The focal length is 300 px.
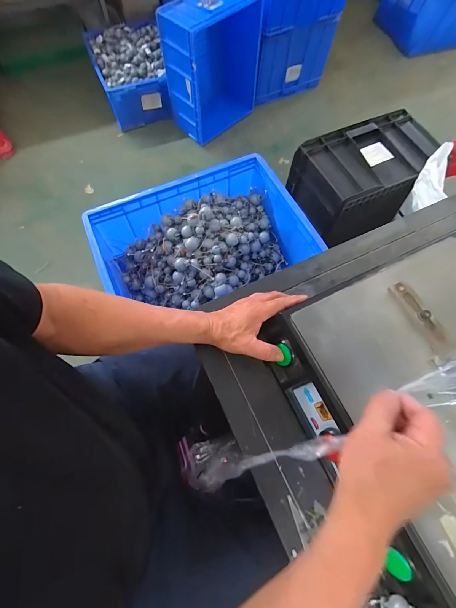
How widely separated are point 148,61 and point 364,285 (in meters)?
1.609

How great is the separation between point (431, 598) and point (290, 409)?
24.3 cm

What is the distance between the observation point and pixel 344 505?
27.2cm

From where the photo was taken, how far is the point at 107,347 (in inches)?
16.64

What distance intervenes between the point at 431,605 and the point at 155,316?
0.473 m

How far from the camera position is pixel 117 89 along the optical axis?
141.9 centimetres

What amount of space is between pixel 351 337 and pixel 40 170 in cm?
167.7

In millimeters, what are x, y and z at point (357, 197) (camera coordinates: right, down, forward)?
(356, -297, 811)

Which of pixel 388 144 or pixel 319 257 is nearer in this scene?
pixel 319 257

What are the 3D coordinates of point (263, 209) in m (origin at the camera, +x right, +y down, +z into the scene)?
(0.114, -0.308, 0.952)

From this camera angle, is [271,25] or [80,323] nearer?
[80,323]

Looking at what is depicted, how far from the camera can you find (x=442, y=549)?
1.200 feet

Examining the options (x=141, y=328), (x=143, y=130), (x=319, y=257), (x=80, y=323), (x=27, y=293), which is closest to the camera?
(x=27, y=293)

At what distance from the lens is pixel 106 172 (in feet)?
4.951

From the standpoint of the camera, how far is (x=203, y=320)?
0.461 meters

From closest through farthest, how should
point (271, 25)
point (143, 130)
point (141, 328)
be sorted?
point (141, 328)
point (271, 25)
point (143, 130)

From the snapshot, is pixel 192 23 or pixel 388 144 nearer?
pixel 388 144

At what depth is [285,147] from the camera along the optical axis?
1.577m

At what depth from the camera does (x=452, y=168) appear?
1.002 m

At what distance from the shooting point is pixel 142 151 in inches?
59.32

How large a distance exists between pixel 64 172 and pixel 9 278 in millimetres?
1444

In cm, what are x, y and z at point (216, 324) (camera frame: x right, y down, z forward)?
(-1.8, 3.0, 45.8)

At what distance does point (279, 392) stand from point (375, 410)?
20.0 cm
